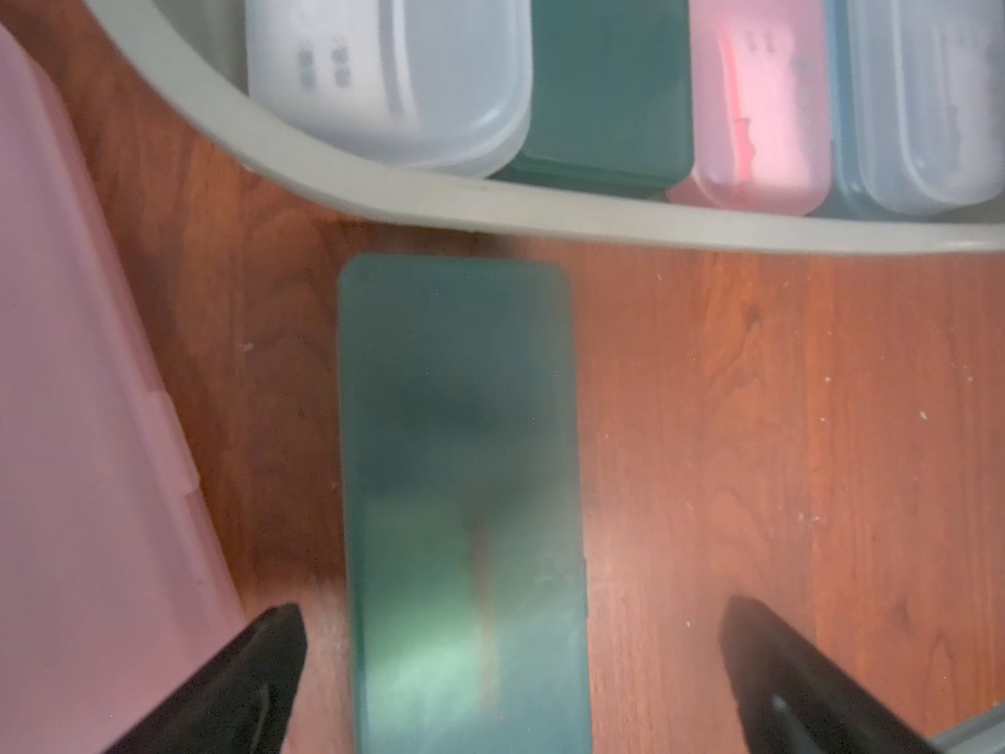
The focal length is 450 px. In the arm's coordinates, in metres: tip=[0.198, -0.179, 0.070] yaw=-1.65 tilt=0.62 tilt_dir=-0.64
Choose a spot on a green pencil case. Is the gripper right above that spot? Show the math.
Green pencil case: at (462, 471)
Where the gripper would land: (471, 554)
Gap right in the image ≈ -0.003 m
Gap up in the image ≈ 0.022 m
Image right, in the arm's axes = (cos(yaw), sin(yaw)) = (cos(-1.65), sin(-1.65)) = (-0.079, -0.997)
Image up, in the arm's axes = (-sin(yaw), cos(yaw)) = (0.997, -0.079)
Move = gap right × image right + gap up × image up = -0.003 × (-0.079, -0.997) + 0.022 × (0.997, -0.079) = (0.022, 0.001) m
Target = tip + move = (0.198, -0.179) + (0.022, 0.001) = (0.220, -0.178) m
Length of the move = √(0.022² + 0.001²) = 0.022 m
Lined up (within 0.02 m)? 0.022 ≥ 0.02, so no
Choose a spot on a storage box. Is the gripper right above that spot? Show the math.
Storage box: at (580, 224)
Where the gripper would land: (471, 554)
Gap right in the image ≈ 0.013 m
Gap up in the image ≈ 0.077 m
Image right, in the arm's axes = (cos(yaw), sin(yaw)) = (cos(-1.65), sin(-1.65)) = (-0.079, -0.997)
Image up, in the arm's axes = (-sin(yaw), cos(yaw)) = (0.997, -0.079)
Move = gap right × image right + gap up × image up = 0.013 × (-0.079, -0.997) + 0.077 × (0.997, -0.079) = (0.076, -0.019) m
Target = tip + move = (0.198, -0.179) + (0.076, -0.019) = (0.274, -0.198) m
Length of the move = √(0.076² + (-0.019)²) = 0.078 m
Lined up (within 0.02 m)? 0.078 ≥ 0.02, so no
